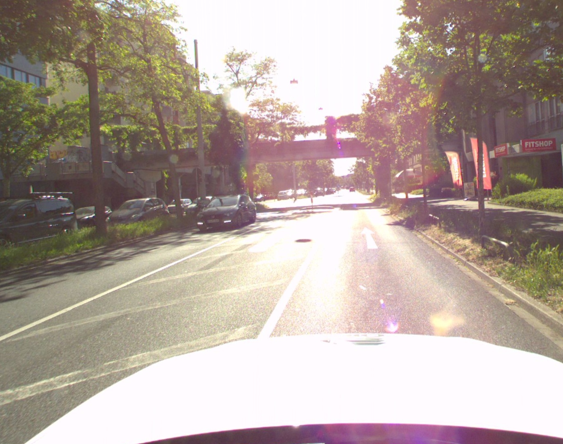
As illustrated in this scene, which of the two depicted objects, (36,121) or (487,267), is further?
(36,121)

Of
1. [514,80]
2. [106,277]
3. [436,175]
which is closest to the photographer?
[514,80]

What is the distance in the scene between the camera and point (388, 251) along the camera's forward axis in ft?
29.8

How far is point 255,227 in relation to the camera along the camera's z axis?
16.8 metres

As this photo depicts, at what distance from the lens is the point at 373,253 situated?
8766 millimetres

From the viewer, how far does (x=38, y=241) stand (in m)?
15.0

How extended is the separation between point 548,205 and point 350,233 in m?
7.37

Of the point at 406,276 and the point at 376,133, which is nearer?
the point at 406,276

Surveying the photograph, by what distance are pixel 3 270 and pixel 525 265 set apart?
11.1 meters

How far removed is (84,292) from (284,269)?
10.8ft

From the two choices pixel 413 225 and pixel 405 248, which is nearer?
pixel 405 248

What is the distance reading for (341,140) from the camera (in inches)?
1471

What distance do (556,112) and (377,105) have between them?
11.6 m

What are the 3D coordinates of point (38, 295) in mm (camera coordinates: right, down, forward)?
(-3896, 1151, 7451)

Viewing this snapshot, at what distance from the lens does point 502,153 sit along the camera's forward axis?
23.0 m

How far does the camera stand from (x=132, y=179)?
37.3 meters

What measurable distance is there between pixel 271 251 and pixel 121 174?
29574 millimetres

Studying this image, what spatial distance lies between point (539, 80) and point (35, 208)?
1593cm

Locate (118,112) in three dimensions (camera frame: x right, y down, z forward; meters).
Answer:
(-7.84, -5.44, 20.81)

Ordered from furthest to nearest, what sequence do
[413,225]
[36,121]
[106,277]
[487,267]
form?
[36,121], [413,225], [106,277], [487,267]

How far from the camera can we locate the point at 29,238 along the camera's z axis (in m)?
14.6

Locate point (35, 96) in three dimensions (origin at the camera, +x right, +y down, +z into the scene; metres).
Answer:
(-15.57, -8.15, 28.02)

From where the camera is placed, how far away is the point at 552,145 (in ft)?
66.6
